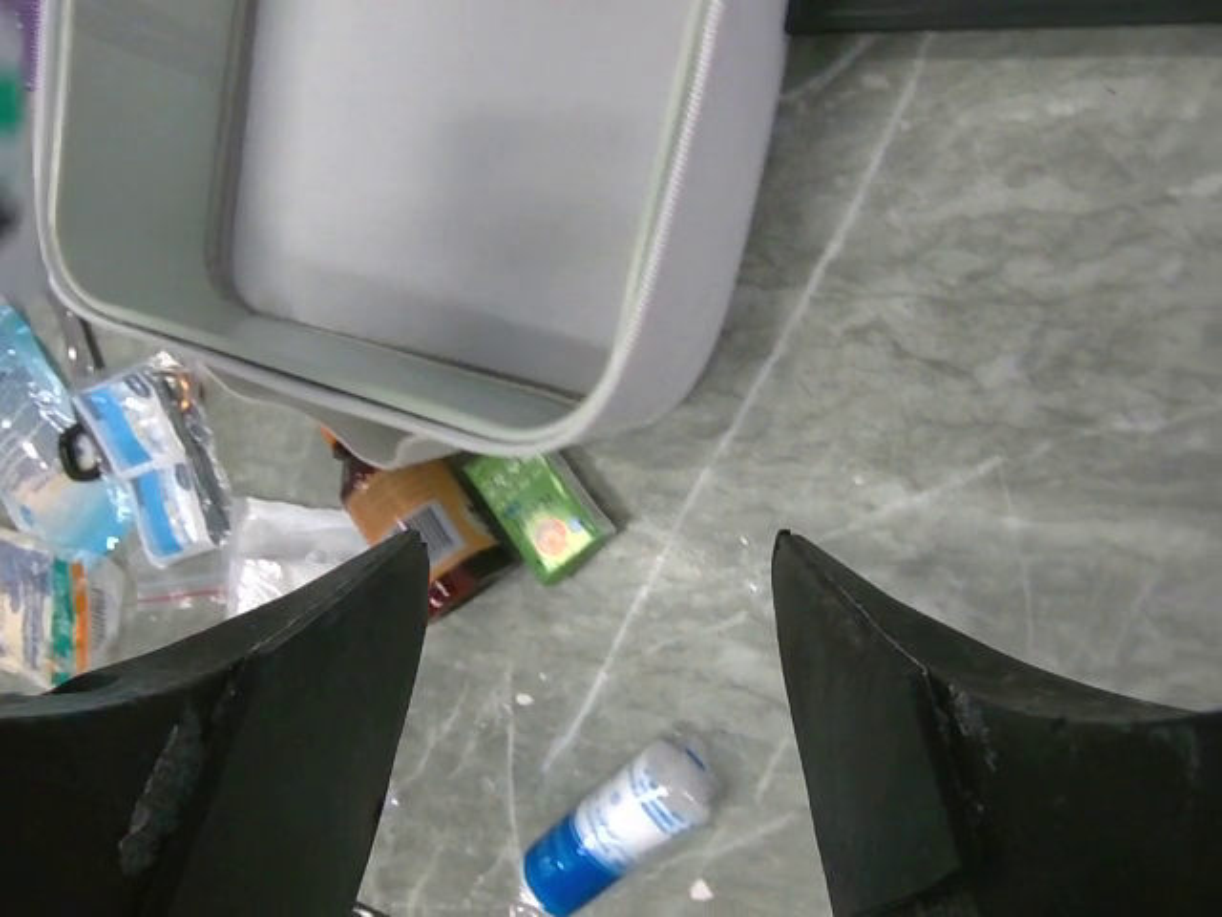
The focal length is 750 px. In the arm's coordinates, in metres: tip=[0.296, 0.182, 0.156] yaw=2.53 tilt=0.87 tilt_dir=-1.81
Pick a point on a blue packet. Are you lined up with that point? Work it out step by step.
Blue packet: at (79, 516)
Where the gripper would land, going straight down: (764, 474)
Gap right in the picture ≈ -0.381 m
Gap up in the picture ≈ -0.040 m
Picture right, in the arm's axes = (cos(yaw), sin(yaw)) = (cos(2.53), sin(2.53)) = (-0.819, 0.574)
Picture up, in the arm's axes = (-sin(yaw), cos(yaw)) = (-0.574, -0.819)
Move = gap right × picture right + gap up × picture up = -0.381 × (-0.819, 0.574) + (-0.040) × (-0.574, -0.819) = (0.335, -0.186) m
New position = tip + move = (0.296, 0.182) + (0.335, -0.186) = (0.631, -0.004) m
Distance to move = √(0.335² + (-0.186)²) = 0.383 m
Lined up (within 0.02 m)? 0.383 ≥ 0.02, so no
